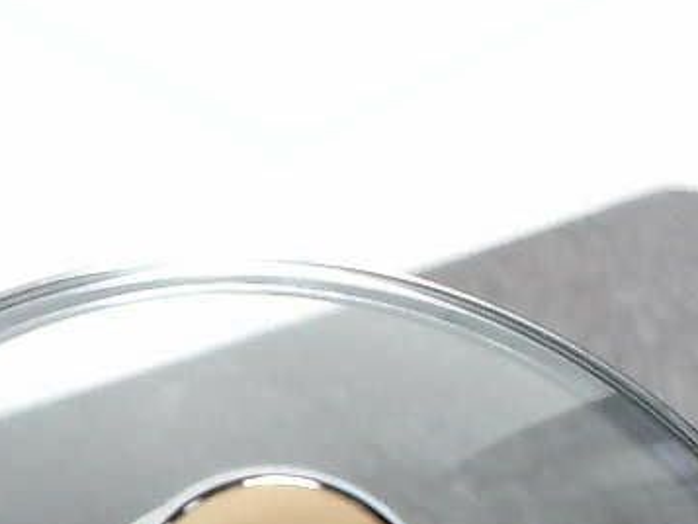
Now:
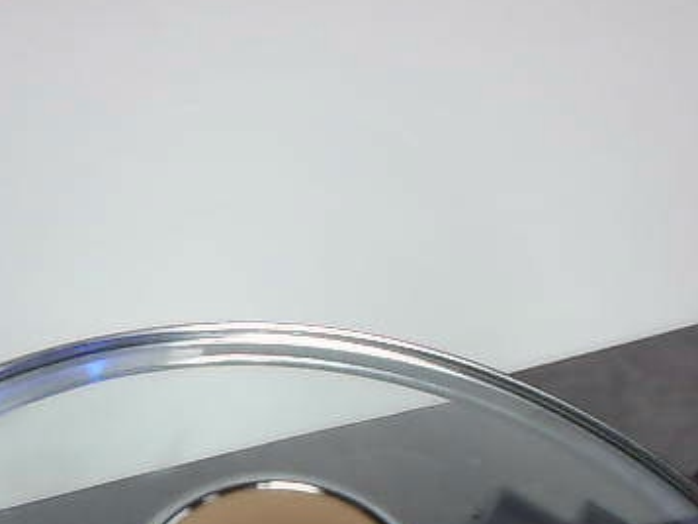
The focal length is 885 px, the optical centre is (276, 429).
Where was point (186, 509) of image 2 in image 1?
moved
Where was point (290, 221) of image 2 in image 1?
[89, 103]
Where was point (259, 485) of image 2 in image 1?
moved
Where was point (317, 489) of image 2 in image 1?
moved
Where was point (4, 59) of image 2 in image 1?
out of view
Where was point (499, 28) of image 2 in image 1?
out of view
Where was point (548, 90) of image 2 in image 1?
out of view
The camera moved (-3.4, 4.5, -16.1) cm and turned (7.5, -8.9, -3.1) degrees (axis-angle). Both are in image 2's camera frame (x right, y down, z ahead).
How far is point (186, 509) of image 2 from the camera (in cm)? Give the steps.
Match in image 1: it moved, so can't triangulate
Estimated depth ≈ 11.5 cm
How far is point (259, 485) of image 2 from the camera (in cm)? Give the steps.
Match in image 1: it moved, so can't triangulate
Estimated depth ≈ 11.8 cm
